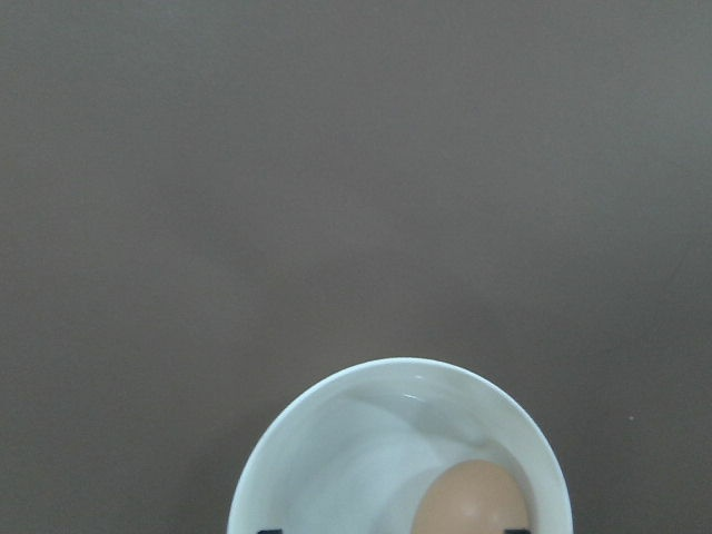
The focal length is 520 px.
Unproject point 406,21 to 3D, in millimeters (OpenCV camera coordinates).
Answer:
(25, -123, 255)

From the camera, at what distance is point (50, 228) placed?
0.225 m

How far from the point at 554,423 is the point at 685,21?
0.220m

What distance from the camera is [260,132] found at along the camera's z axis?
24.0cm

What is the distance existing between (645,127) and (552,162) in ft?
0.178

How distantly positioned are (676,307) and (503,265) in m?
0.087

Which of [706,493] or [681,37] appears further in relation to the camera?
[681,37]

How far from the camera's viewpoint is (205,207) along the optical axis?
0.233 meters

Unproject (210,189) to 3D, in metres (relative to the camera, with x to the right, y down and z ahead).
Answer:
(-0.066, -0.036, 0.234)

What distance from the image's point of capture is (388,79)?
0.819ft

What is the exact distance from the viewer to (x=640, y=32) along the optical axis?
26.7 centimetres

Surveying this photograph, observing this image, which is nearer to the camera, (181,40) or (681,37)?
(181,40)

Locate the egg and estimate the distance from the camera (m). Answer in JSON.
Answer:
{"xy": [473, 502], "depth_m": 0.199}

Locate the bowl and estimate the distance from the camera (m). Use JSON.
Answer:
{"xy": [334, 445], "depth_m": 0.216}

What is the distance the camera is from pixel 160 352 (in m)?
0.222

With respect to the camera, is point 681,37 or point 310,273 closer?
point 310,273

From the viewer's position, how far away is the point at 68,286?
222mm

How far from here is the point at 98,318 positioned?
221 millimetres

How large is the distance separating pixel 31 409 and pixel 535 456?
0.202 m
